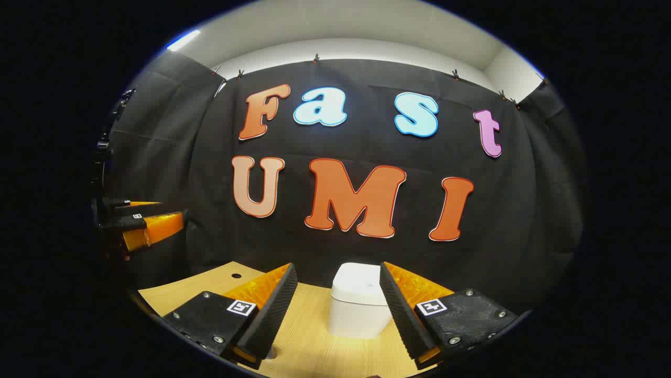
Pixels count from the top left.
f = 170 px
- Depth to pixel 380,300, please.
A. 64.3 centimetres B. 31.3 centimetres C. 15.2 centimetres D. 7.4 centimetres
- B
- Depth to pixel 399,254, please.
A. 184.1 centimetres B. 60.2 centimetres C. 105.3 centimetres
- B
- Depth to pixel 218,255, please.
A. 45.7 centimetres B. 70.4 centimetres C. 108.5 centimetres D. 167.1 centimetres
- B
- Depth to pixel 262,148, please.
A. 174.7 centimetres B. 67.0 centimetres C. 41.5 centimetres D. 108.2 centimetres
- B
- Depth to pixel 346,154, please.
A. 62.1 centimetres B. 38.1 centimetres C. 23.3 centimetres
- A
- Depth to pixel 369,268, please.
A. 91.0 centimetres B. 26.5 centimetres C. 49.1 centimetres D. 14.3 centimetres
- C
